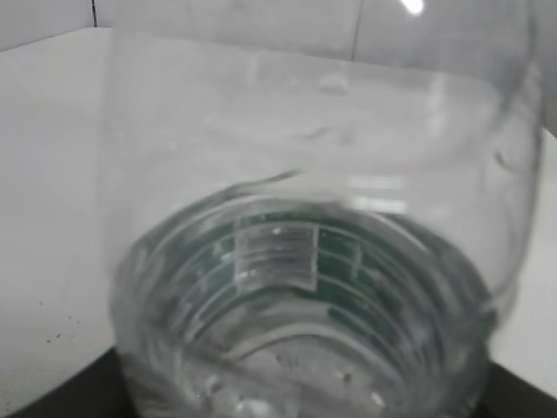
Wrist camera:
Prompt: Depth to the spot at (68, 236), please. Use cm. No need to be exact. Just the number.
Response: 21

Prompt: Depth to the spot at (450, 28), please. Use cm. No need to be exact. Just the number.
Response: 57

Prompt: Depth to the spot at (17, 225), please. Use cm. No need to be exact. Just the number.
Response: 21

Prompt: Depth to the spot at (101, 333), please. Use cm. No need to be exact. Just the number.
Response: 16

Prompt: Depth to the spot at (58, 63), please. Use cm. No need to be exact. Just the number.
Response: 46

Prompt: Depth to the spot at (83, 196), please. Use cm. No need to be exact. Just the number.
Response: 24

